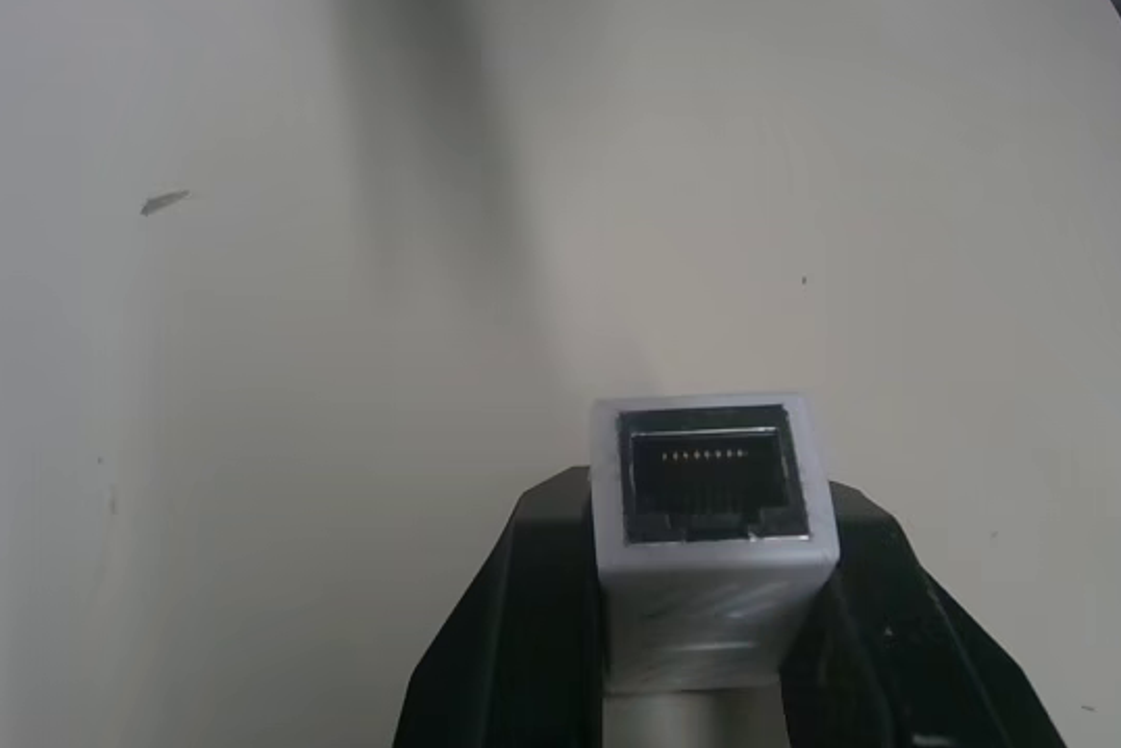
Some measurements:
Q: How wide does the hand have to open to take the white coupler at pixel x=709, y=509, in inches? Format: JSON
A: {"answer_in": 0.8}
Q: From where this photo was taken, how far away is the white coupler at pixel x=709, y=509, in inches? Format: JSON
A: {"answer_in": 2.8}
